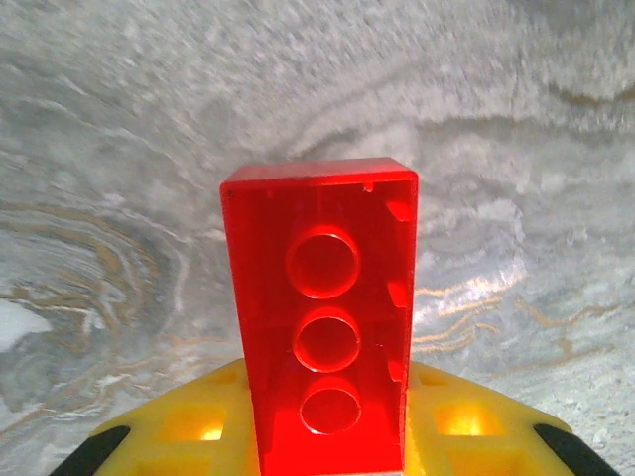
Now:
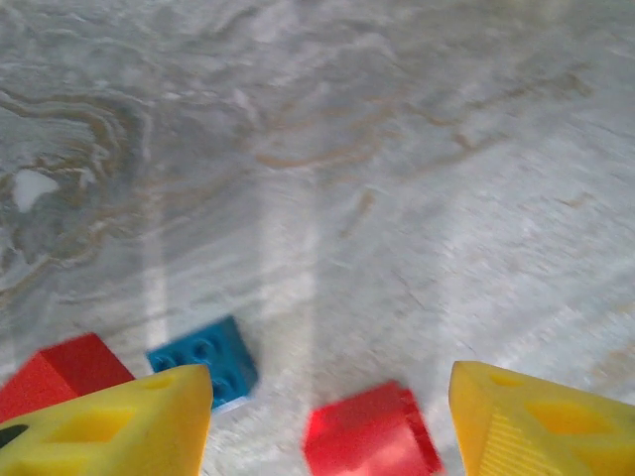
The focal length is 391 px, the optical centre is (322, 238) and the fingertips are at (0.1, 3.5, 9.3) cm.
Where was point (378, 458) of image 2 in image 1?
out of view
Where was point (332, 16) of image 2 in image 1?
[459, 166]
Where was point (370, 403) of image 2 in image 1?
out of view
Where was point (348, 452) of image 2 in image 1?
out of view
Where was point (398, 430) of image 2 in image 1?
out of view
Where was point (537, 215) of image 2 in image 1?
[612, 425]
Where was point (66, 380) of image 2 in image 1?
out of view
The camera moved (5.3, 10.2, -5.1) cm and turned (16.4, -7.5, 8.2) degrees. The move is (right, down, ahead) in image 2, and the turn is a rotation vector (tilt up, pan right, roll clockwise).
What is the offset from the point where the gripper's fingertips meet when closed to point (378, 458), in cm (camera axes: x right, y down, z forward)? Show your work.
Same point in image 1: out of view, so can't triangulate
Depth by eye ≈ 13.3 cm
Right of the camera = (x - centre x) * depth / focal length = (378 - 322) * 13.3 / 391 = 1.9 cm
Down from the camera = (y - centre y) * depth / focal length = (458 - 238) * 13.3 / 391 = 7.5 cm
From the fingertips = (right, down, depth) - fingertips = (1.9, 7.5, 13.3) - (0.1, 3.5, 9.3) = (1.8, 4.0, 4.0) cm
Is that point where the fingertips would close? no
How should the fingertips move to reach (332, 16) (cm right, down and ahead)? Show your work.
Same point in image 1: (459, 166)
Lens distortion: small
With the camera's turn undone = (459, 166) rotated by (-16.4, 7.5, -8.2) degrees = (512, 255)
Shift in y = 255 - 16 = 239 px
Pixels from centre = 255 - 238 = 17 px
Depth = (focal length * move down - pixels from centre * move ahead) / shift = (391 * 10.2 - 17 * (-5.1)) / 239 = (3988.2 - (-86.7)) / 239 = 4074.9 / 239 = 17.0 cm
Right of the camera = (x - centre x) * depth / focal length = (332 - 322) * 17.0 / 391 = 0.4 cm
Down from the camera = (y - centre y) * depth / focal length = (16 - 238) * 17.0 / 391 = -9.7 cm
From the fingertips = (right, down, depth) - fingertips = (0.4, -9.7, 17.0) - (0.1, 3.5, 9.3) = (0.3, -13.2, 7.7) cm
Is that point where the fingertips would close? no
